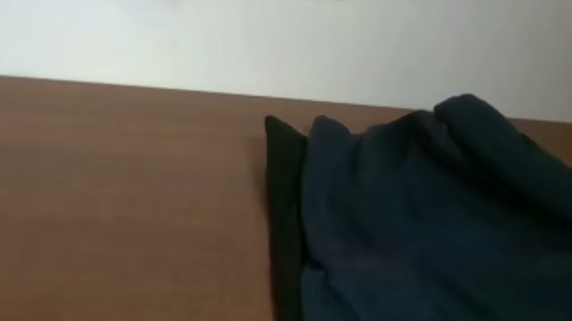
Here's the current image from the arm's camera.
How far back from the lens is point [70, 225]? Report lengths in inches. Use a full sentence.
The photo places point [70, 225] at a depth of 15.4 inches.
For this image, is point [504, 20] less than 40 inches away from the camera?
Yes
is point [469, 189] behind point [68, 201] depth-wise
Yes
